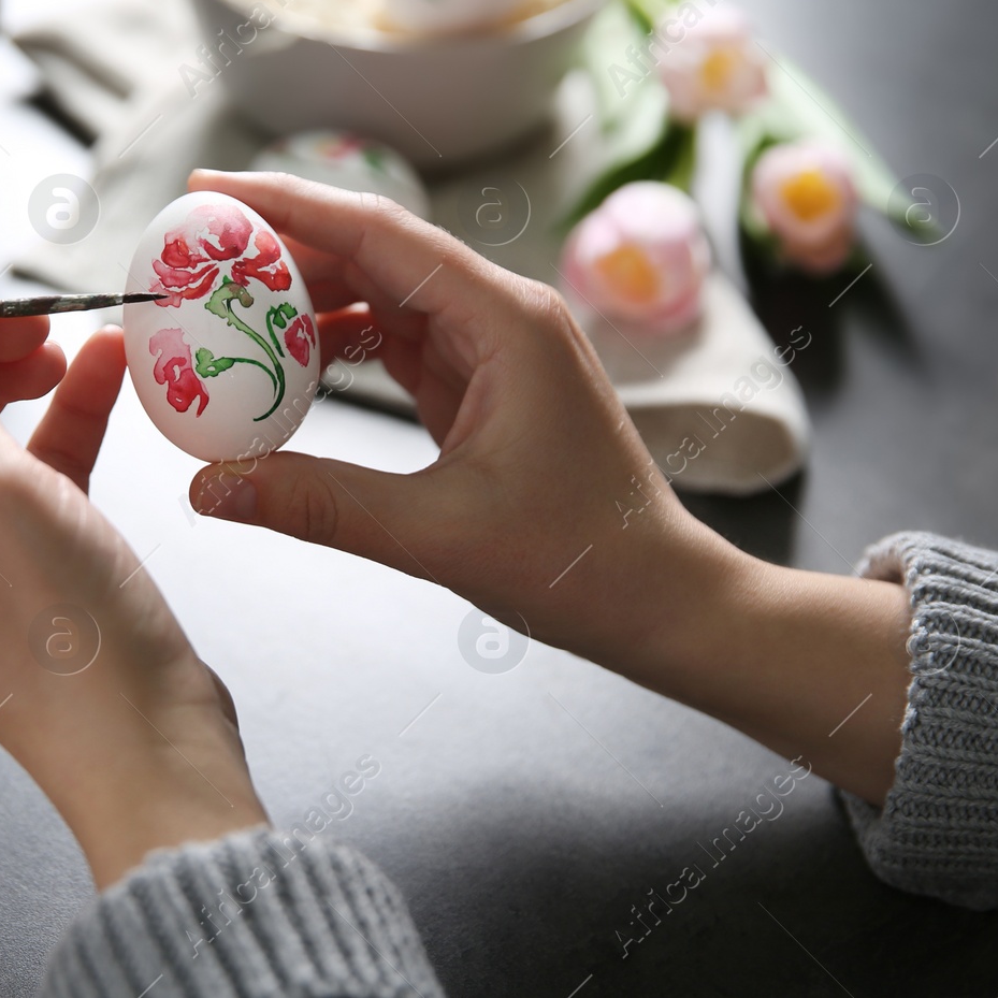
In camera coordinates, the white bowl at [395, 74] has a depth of 52.6 centimeters.
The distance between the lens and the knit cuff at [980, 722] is 40.1 centimeters.
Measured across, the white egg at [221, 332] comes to 4.1 centimeters.
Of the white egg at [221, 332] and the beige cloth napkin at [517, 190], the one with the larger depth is the beige cloth napkin.
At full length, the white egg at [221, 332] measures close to 5.8 centimeters.
